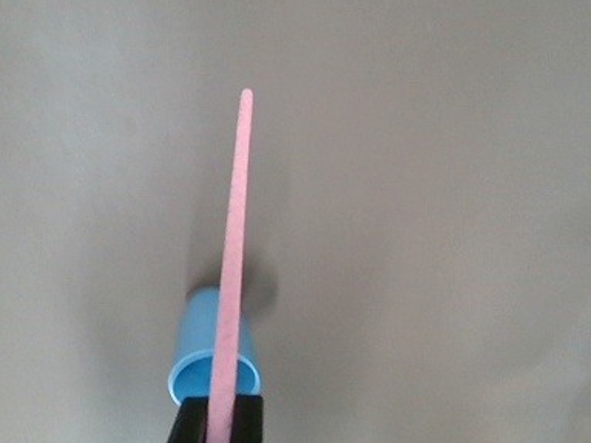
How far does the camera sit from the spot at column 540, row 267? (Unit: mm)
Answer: 633 millimeters
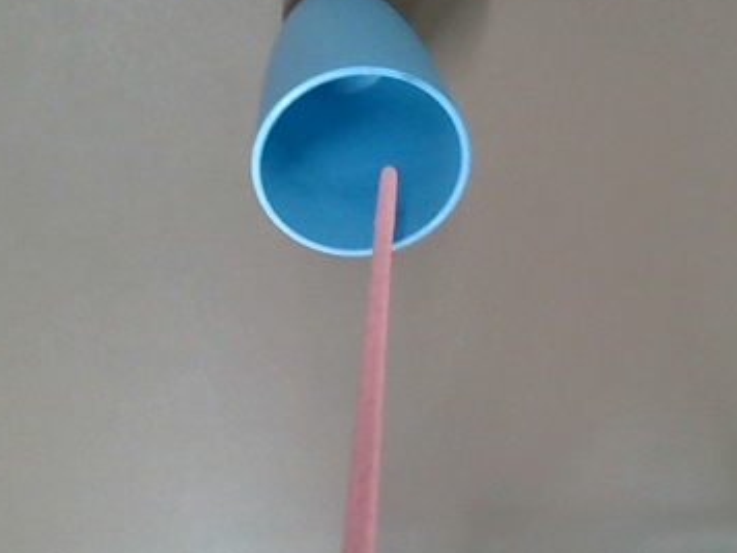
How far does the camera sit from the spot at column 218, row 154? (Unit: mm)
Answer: 395 millimeters
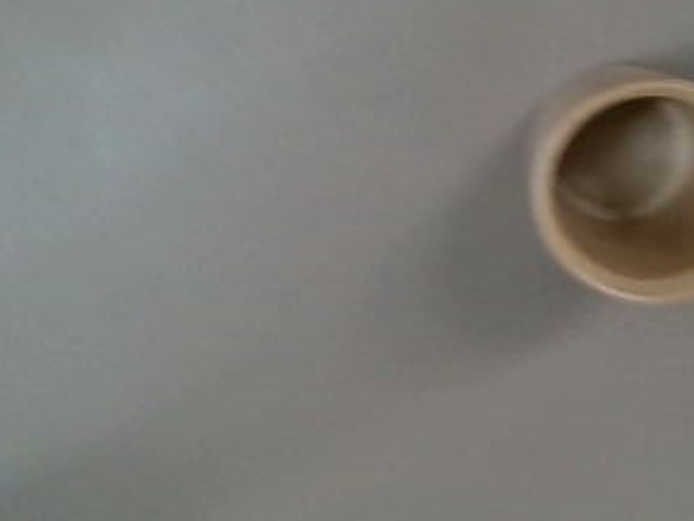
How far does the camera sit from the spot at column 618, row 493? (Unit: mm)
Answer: 472 millimeters
